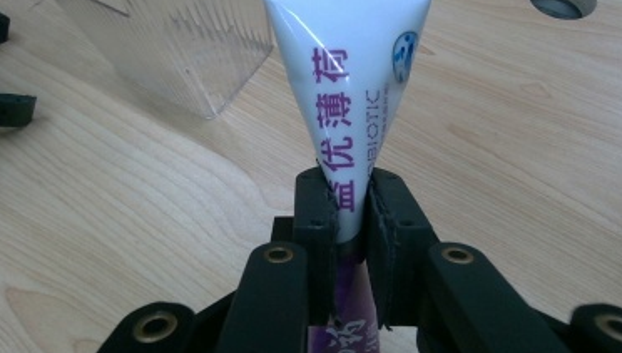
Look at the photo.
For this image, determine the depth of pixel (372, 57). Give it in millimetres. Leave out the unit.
72
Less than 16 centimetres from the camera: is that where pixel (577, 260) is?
no
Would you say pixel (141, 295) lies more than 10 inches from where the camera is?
no
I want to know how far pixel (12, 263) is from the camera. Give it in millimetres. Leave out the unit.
217
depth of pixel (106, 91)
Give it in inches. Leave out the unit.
10.6
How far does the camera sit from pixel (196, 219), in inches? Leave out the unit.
8.7
